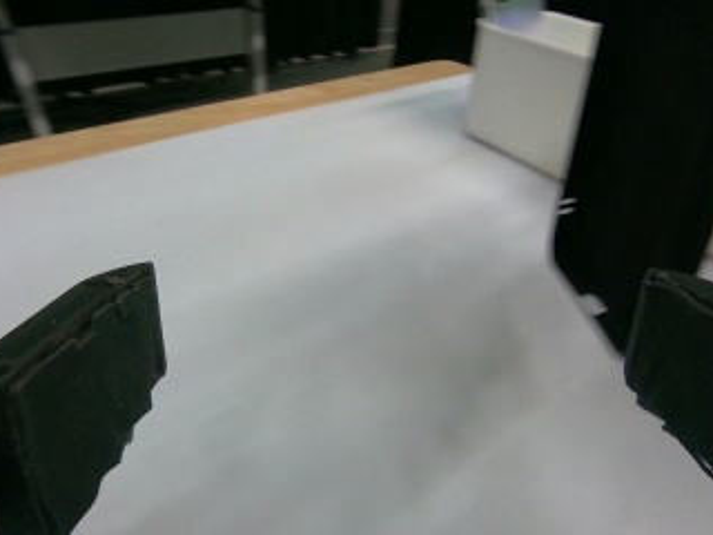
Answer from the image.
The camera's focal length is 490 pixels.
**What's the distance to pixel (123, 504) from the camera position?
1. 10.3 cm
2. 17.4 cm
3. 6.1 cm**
2.

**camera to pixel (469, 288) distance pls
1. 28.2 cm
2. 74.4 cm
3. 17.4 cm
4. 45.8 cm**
1.

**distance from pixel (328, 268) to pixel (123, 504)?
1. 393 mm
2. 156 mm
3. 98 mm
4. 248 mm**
2.

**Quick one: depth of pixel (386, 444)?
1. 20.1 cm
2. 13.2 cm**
1.

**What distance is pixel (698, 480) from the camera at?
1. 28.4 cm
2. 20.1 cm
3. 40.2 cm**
2.

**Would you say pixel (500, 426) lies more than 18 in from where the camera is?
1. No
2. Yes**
1.

